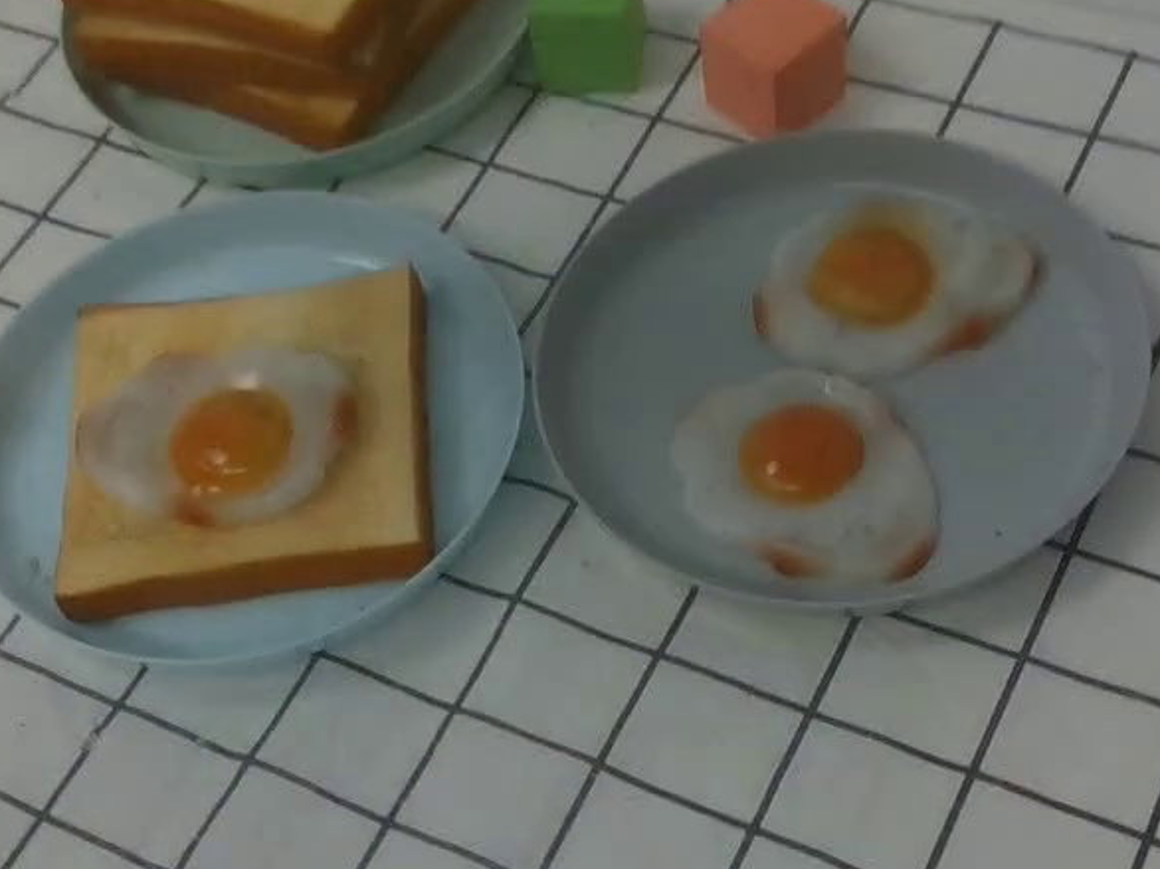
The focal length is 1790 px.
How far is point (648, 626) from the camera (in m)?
0.532
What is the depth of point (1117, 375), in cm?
54.4
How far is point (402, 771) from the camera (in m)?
0.518
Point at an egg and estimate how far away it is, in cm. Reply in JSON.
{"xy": [802, 468], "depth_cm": 54.2}
